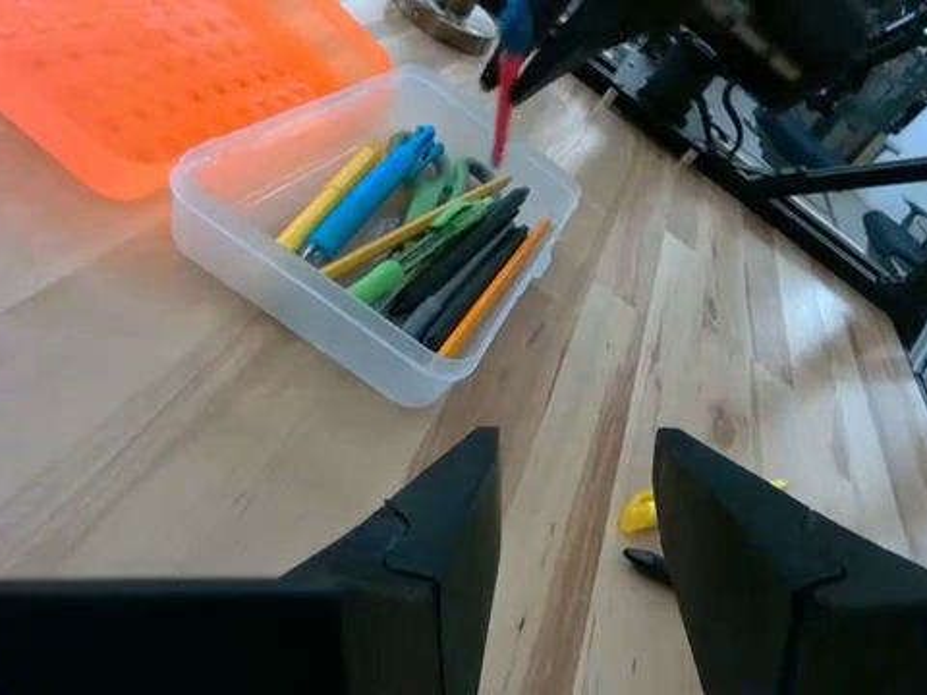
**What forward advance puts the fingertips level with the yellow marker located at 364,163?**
Around 24 centimetres forward.

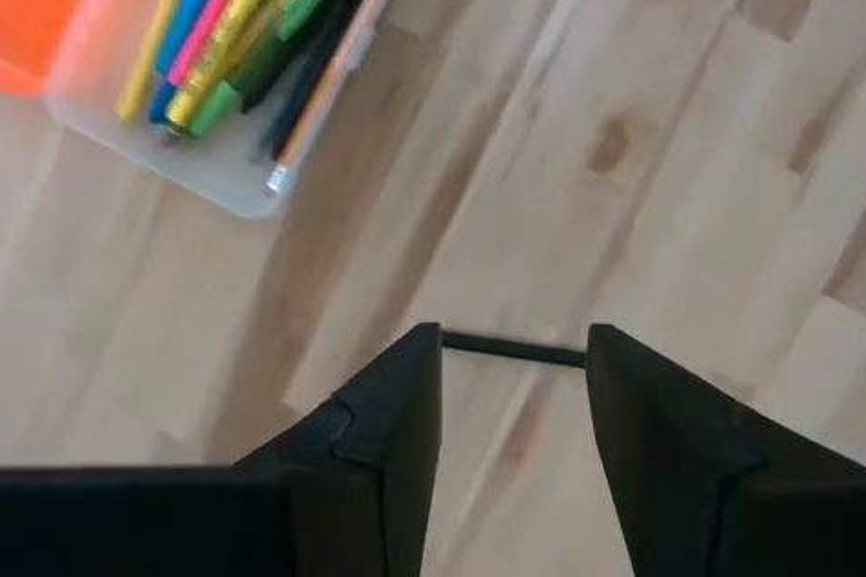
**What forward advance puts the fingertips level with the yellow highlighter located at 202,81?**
Around 23 centimetres forward.

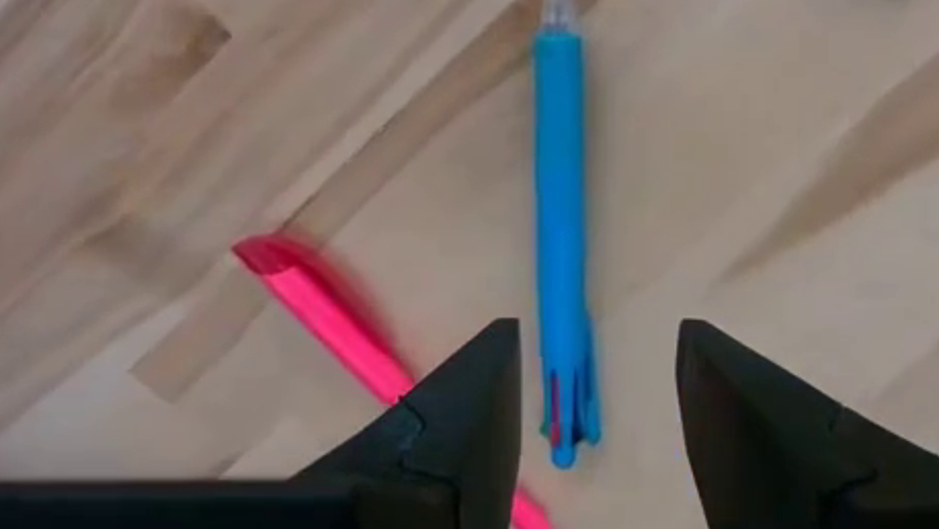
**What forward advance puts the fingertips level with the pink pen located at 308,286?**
Around 8 centimetres forward.

